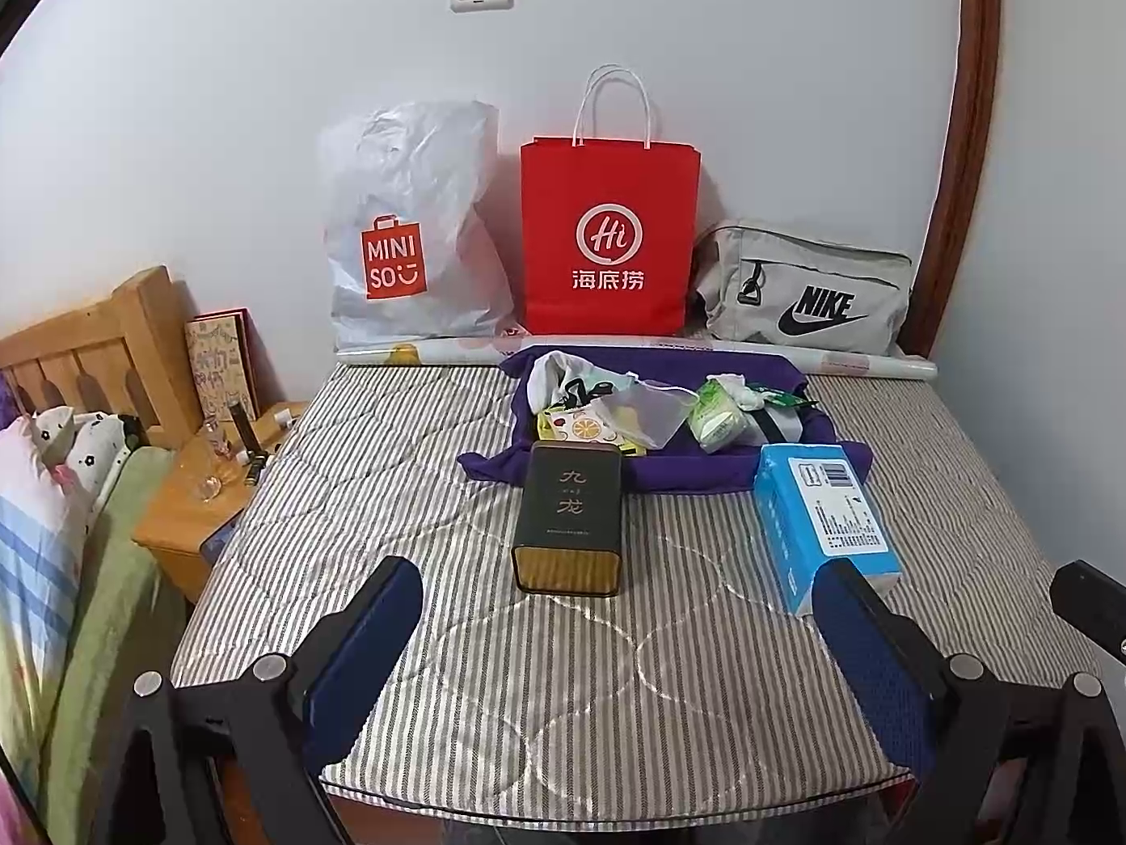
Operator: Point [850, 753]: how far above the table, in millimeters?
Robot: 0 mm
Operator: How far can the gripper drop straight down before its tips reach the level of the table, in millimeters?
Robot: 240 mm
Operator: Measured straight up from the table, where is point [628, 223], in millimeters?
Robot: 176 mm
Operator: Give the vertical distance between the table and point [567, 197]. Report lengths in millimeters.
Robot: 207 mm
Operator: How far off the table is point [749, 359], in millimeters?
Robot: 36 mm
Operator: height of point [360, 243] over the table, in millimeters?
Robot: 170 mm
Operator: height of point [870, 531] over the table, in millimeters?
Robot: 62 mm
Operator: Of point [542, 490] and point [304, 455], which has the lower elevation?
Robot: Point [304, 455]
